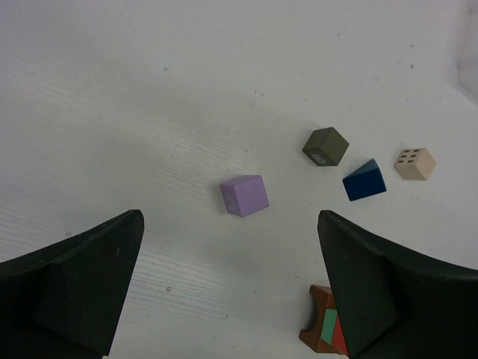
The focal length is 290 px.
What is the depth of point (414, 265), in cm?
7.1
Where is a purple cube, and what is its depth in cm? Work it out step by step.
Position in the image: (244, 194)
Opposite edges: (224, 202), (265, 188)
Apparent span = sqrt((265 - 224)^2 + (202 - 188)^2) = 43 px
Real span ≈ 4.0 cm
Depth = focal length * real span / apparent span = 290 * 4.0 / 43 = 27.0 cm
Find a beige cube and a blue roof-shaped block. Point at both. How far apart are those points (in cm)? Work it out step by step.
Beige cube: pixel (416, 164), depth ≈ 34.6 cm
Blue roof-shaped block: pixel (365, 180), depth ≈ 32.5 cm
Gap across the image ≈ 7.3 cm
Depth gap = 34.6 - 32.5 = 2.1 cm
Distance = sqrt(gap across the image^2 + depth gap^2) = sqrt(7.3^2 + 2.1^2) = 7.6 cm
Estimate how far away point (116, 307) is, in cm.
12.4
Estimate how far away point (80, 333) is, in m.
0.098
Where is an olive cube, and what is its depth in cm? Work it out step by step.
Position in the image: (326, 146)
Opposite edges: (315, 164), (336, 130)
Apparent span = sqrt((336 - 315)^2 + (164 - 130)^2) = 40 px
Real span ≈ 4.1 cm
Depth = focal length * real span / apparent span = 290 * 4.1 / 40 = 29.7 cm
